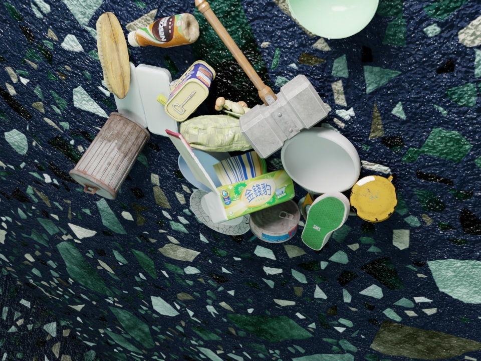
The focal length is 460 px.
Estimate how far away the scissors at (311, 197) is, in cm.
114.3
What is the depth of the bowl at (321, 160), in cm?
101.4
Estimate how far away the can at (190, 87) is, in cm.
99.9
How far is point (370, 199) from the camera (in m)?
0.944
